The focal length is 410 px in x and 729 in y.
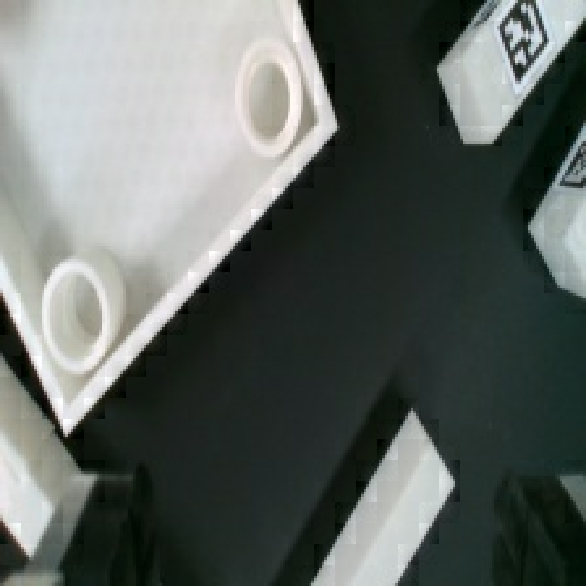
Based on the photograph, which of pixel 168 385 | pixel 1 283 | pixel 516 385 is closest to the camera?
pixel 1 283

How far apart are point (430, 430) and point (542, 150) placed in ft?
0.382

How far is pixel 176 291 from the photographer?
0.692 ft

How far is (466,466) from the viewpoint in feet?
0.870

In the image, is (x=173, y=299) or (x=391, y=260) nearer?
(x=173, y=299)

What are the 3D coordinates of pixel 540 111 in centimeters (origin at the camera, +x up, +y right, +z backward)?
(5.9, 14.4, -24.7)

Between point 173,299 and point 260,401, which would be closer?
point 173,299

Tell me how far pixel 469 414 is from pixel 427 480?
0.047 m

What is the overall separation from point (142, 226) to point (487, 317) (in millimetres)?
207

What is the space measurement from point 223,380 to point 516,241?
18.4 centimetres

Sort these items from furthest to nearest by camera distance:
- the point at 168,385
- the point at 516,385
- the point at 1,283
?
the point at 516,385 > the point at 168,385 > the point at 1,283

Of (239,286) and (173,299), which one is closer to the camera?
(173,299)

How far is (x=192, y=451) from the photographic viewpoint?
0.246m

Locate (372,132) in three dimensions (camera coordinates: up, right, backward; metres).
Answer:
(0.051, 0.044, -0.238)

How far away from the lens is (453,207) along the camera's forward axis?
0.813 feet

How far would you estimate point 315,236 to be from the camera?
0.791 ft

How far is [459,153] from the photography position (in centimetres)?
24.5

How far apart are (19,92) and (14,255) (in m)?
0.049

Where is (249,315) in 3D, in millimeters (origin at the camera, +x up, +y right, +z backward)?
(-9, -28, -242)

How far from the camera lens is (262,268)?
0.240m

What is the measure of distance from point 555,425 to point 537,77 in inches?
5.15

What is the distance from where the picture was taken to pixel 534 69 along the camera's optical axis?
0.214m

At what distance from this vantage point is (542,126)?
24.8cm
